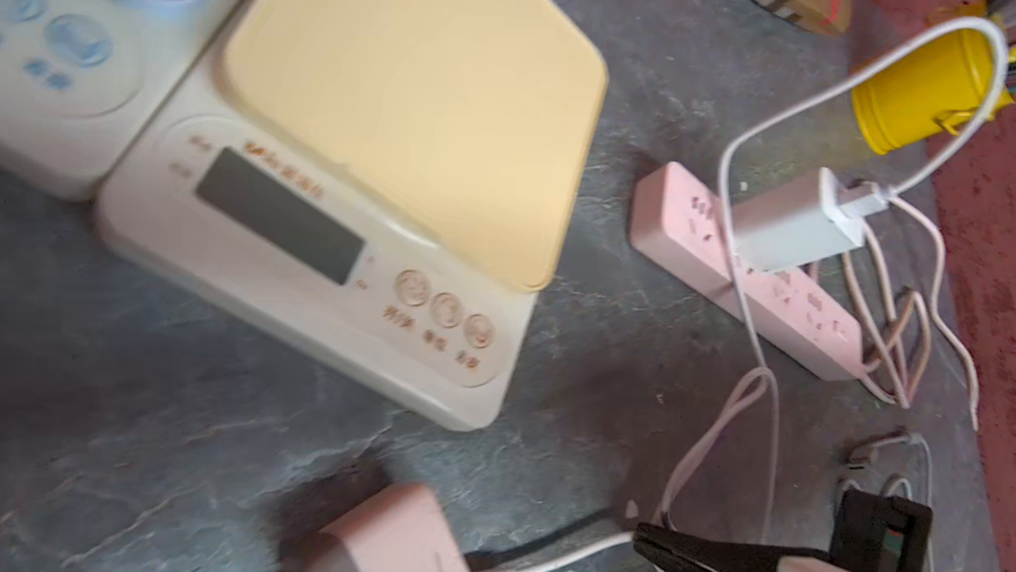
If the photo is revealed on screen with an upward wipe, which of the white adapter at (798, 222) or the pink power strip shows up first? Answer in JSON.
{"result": "the pink power strip"}
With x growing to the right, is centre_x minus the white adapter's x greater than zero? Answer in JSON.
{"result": "no"}
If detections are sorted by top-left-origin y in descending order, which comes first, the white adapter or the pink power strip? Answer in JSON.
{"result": "the pink power strip"}
